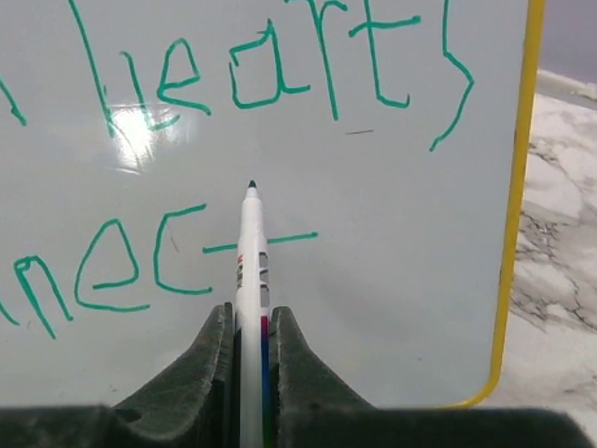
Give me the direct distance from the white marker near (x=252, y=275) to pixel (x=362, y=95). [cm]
9.2
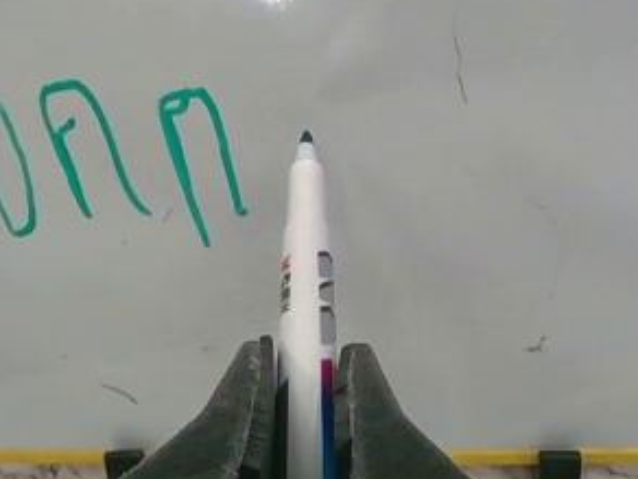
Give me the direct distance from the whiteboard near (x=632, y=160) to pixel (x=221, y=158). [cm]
10.5
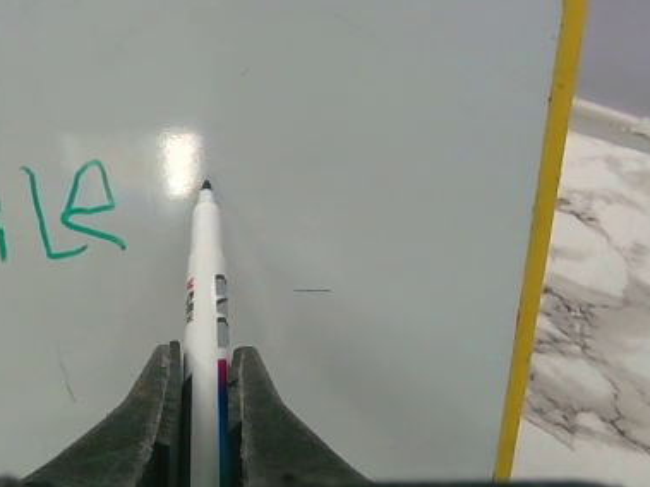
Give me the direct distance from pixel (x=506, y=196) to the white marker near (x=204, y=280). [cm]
9.6
